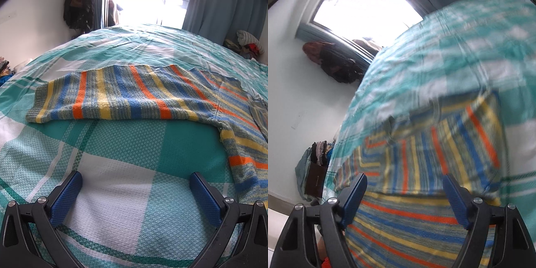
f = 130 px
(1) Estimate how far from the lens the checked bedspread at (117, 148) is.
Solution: 101 mm.
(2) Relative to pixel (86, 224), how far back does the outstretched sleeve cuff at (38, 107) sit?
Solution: 69 mm.
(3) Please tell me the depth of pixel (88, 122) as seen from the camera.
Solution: 118 mm.
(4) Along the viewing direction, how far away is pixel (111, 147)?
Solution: 102 mm.
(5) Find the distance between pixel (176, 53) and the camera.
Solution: 275 mm.
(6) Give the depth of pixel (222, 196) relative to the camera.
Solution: 61 mm.
